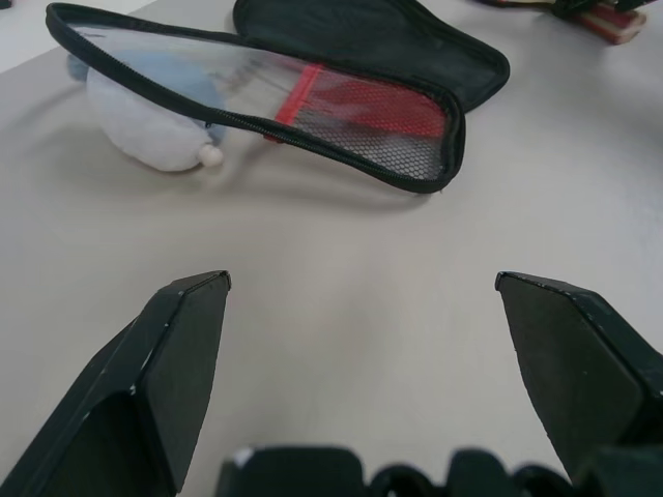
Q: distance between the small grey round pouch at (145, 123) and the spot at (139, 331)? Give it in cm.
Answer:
17.7 cm
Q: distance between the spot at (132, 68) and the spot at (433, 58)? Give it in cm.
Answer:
24.2 cm
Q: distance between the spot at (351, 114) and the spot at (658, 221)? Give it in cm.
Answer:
19.7 cm
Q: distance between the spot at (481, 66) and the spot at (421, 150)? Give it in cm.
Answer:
14.6 cm
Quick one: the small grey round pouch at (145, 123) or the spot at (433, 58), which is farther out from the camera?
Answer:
The spot at (433, 58)
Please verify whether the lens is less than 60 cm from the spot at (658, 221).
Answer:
Yes
